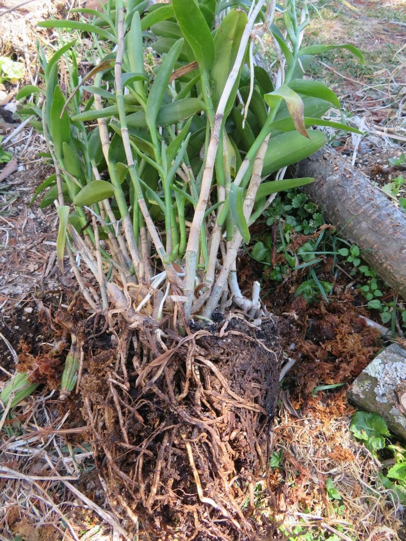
Of the rounded green leaf located at (x=291, y=149) and the pointed green leaf located at (x=226, y=52), which lies nearer to the camera?
Of the rounded green leaf located at (x=291, y=149) and the pointed green leaf located at (x=226, y=52), the shallower in depth is the pointed green leaf.
Of the surface at (x=137, y=417) and the surface at (x=23, y=369), which lies nearer to the camera?
Of the surface at (x=137, y=417) and the surface at (x=23, y=369), the shallower in depth is the surface at (x=137, y=417).
What is the depth value of the bamboo-like cane located at (x=237, y=234)?
The estimated depth of the bamboo-like cane located at (x=237, y=234) from the camera is 39.9 centimetres.
How much distance lies between the bamboo-like cane located at (x=237, y=234) and the rounded green leaf located at (x=291, y=149), point to point?
A straight line from the bamboo-like cane located at (x=237, y=234) to the rounded green leaf located at (x=291, y=149) would be 9.5 centimetres long.
The surface at (x=221, y=343) — depth?
The scene depth at the surface at (x=221, y=343) is 37.2 centimetres.
